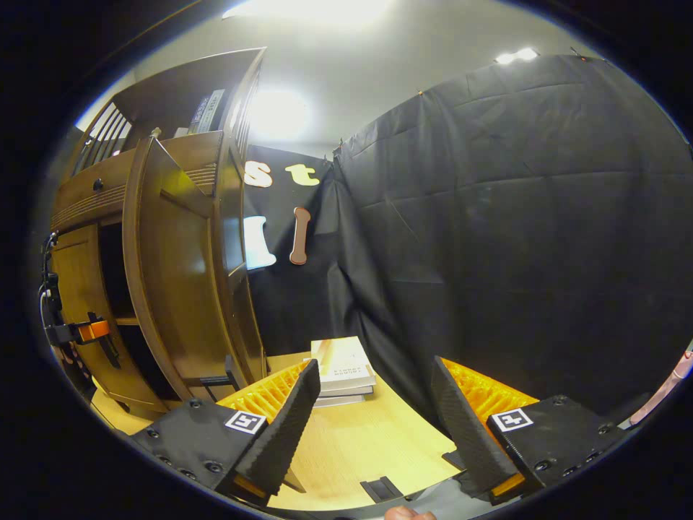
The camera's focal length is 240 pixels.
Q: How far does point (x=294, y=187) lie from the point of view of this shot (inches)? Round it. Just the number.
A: 52
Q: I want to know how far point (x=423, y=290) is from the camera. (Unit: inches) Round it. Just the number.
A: 34
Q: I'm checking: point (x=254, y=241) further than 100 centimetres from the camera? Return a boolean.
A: false
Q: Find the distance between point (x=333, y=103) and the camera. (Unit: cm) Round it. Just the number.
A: 133
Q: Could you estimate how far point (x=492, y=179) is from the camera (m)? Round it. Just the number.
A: 0.56
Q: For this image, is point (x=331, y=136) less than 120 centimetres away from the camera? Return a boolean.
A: false
